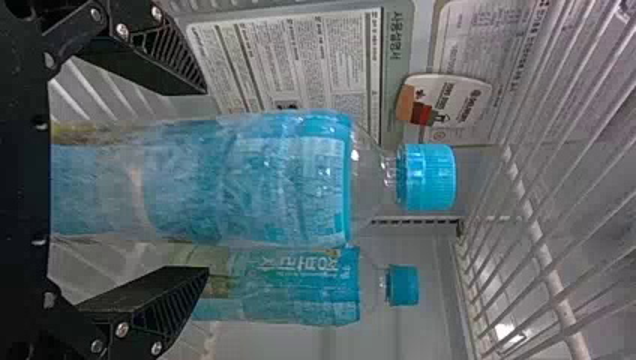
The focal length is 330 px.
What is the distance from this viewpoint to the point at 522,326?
22.2cm

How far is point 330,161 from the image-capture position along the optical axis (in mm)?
126

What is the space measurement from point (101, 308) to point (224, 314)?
149 mm

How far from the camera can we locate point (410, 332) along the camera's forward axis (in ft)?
1.181

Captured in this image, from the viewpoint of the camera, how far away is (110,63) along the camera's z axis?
13.0 cm

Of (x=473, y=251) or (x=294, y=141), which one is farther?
(x=473, y=251)

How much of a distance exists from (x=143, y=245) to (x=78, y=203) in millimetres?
107

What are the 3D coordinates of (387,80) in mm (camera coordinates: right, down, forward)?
(50, -76, 252)

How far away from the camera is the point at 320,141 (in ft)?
0.421

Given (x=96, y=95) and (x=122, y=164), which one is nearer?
(x=122, y=164)

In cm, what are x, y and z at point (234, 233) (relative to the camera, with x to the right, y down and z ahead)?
(-3.7, 2.3, 13.6)

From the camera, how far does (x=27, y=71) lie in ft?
0.236

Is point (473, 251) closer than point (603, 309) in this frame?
No

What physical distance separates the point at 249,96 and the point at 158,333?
0.197 meters

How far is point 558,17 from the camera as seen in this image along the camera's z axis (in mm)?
181

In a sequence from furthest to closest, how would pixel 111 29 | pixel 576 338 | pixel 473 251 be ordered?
pixel 473 251, pixel 576 338, pixel 111 29

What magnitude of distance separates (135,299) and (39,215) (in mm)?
61

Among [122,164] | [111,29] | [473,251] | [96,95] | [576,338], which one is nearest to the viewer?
[111,29]

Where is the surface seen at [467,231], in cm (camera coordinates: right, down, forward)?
(16.2, 6.0, 36.5)

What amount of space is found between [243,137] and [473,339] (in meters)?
0.326

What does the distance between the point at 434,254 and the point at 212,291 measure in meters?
0.270

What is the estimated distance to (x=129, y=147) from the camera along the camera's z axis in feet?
0.461

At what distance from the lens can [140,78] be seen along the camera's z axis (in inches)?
5.75
